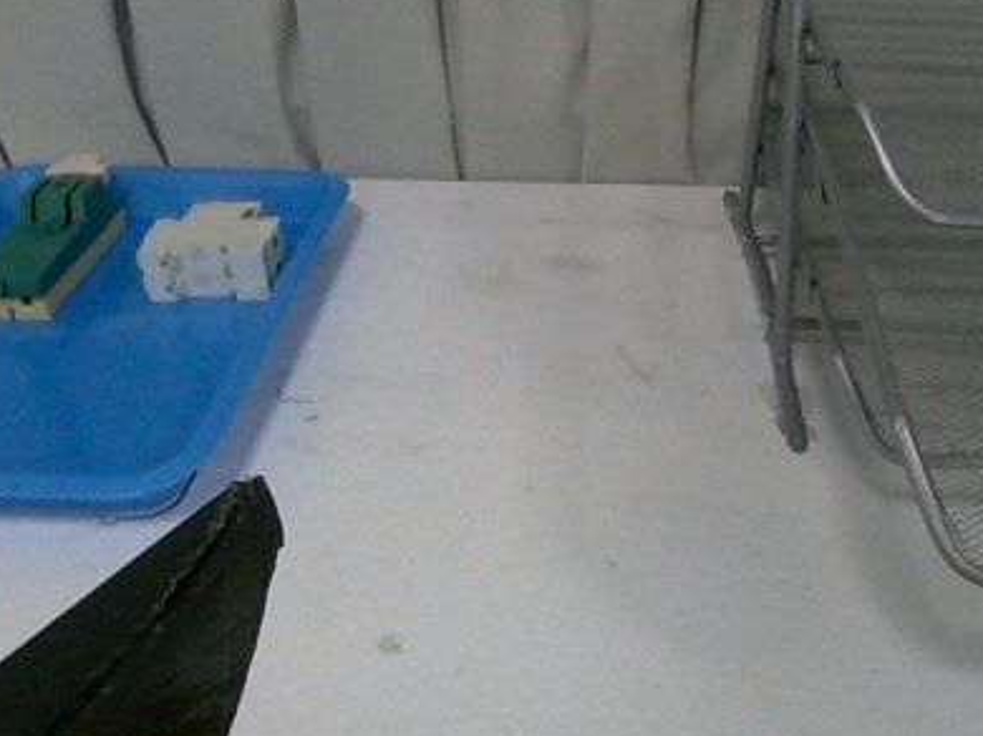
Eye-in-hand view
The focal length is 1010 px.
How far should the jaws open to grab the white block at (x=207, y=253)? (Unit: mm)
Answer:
83
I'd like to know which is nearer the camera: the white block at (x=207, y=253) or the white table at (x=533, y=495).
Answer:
white table
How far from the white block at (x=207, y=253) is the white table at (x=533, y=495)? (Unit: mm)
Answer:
261
